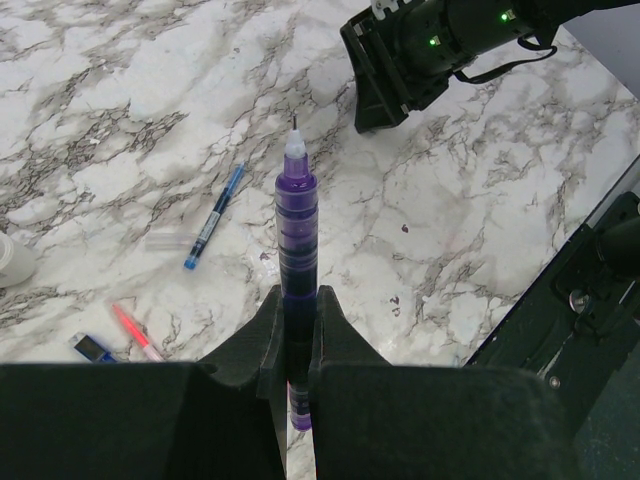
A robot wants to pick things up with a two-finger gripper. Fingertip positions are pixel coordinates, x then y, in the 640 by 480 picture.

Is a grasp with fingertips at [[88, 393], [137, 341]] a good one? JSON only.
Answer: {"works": false, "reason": "misses"}

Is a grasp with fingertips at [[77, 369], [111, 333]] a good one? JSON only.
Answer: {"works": true}

